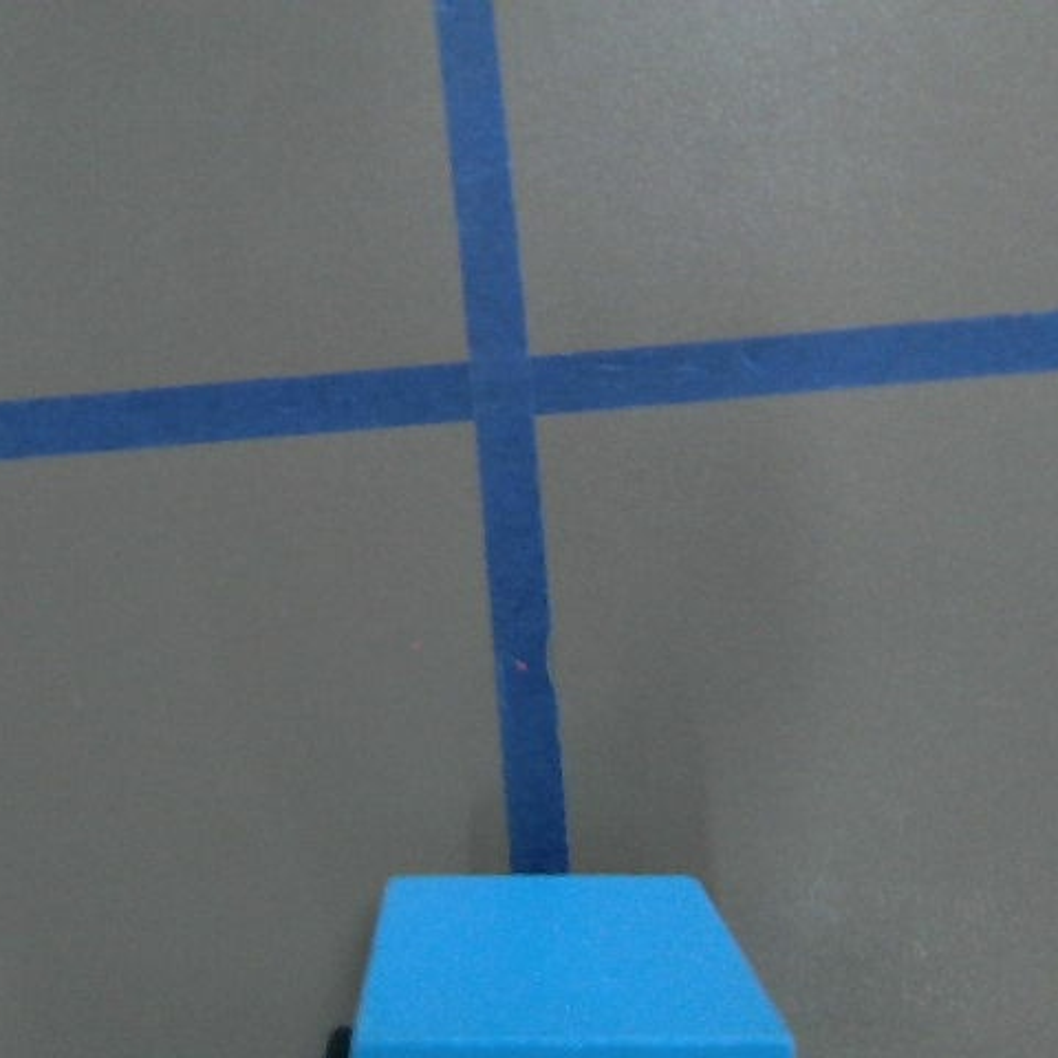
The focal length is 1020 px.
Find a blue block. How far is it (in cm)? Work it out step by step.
Pixel: (514, 964)
Edge pixels: (369, 966), (748, 966)
Size in the image = 748 − 369 = 379 px
Actual size ≈ 4.6 cm
Distance from the camera = focal length × actual size ÷ size in the image = 1020 × 4.6 ÷ 379 = 12.4 cm
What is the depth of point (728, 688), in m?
0.172
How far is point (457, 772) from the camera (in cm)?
17.3
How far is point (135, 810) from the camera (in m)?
0.174
